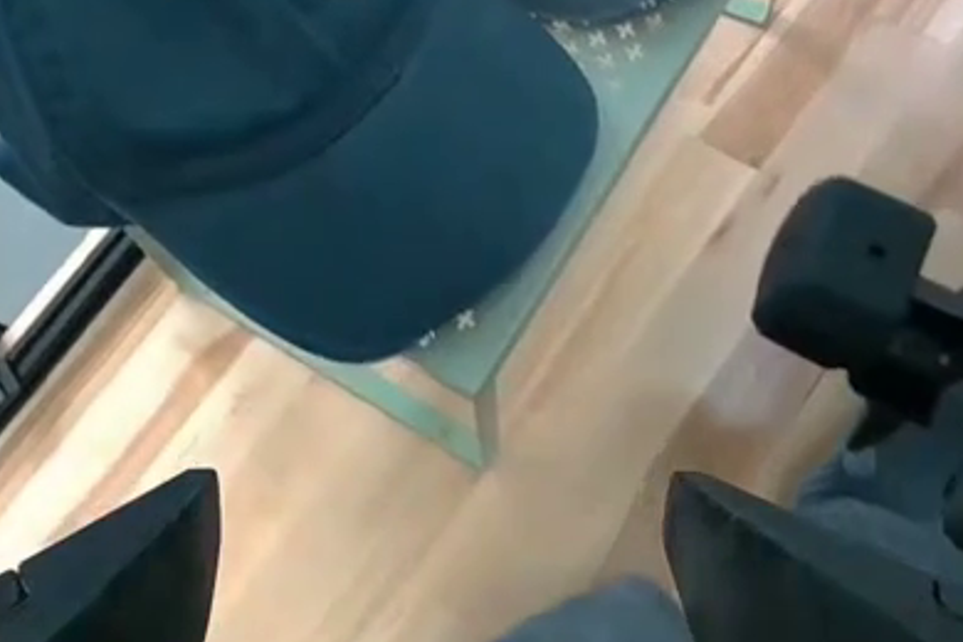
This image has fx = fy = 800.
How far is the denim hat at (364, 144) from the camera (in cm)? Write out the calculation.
Real size ~ 19.9 cm
Endpoints: (1, 144), (593, 144)
Apparent size = 593 - 1 = 592 px
Distance from the camera = focal length * real size / apparent size = 800 * 19.9 / 592 = 26.9 cm
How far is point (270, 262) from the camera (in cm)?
27.6
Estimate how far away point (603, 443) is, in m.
0.424
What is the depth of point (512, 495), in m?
0.426
